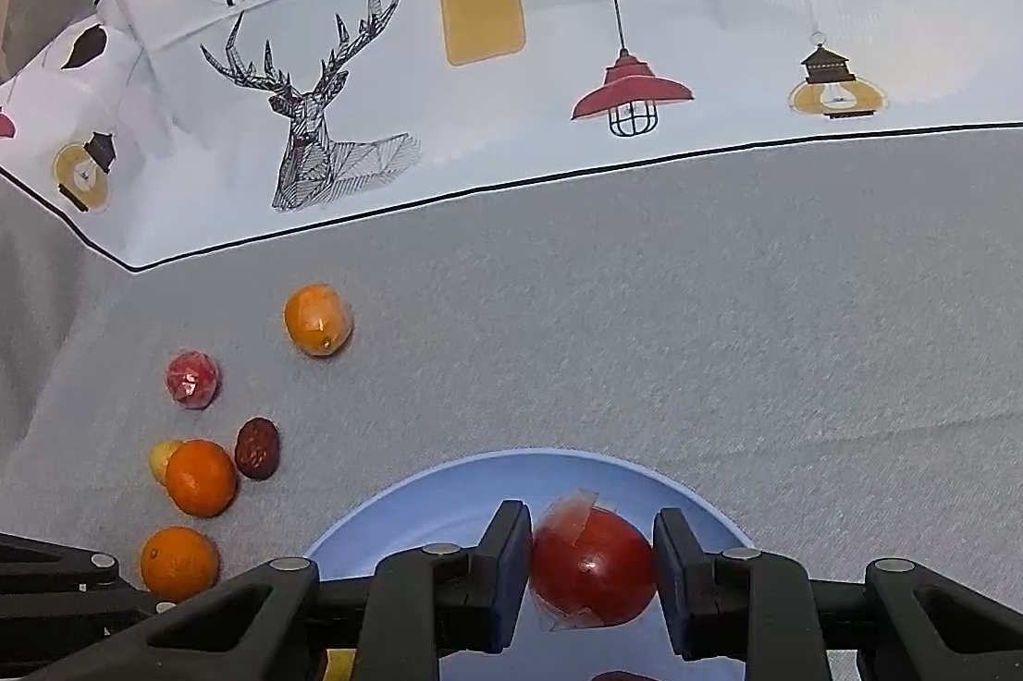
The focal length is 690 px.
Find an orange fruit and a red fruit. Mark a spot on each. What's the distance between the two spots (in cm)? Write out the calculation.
Orange fruit: at (201, 476), depth: about 28.5 cm
Red fruit: at (591, 559), depth: about 13.9 cm
Gap across the image: about 18.5 cm
Depth gap = 28.5 - 13.9 = 14.6 cm
Straight-line distance = sqrt(gap across the image^2 + depth gap^2) = sqrt(18.5^2 + 14.6^2) = 23.6 cm
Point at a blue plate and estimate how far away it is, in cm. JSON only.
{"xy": [545, 668], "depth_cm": 22.1}
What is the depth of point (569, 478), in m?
0.252
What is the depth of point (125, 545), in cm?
29.1
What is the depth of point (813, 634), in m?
0.076
